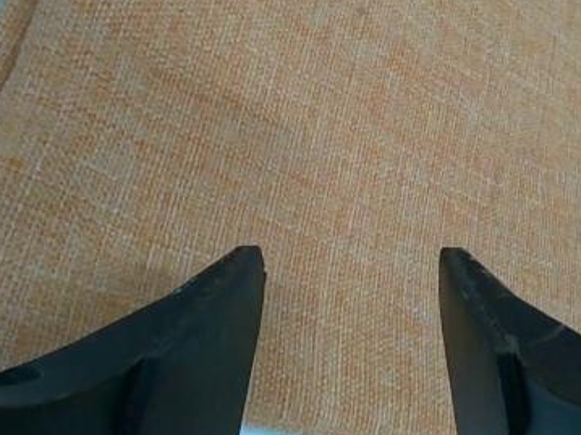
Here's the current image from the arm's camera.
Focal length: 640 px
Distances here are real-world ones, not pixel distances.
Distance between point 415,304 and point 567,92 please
11.9 cm
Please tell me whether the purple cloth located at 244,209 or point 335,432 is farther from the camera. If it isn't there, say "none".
none
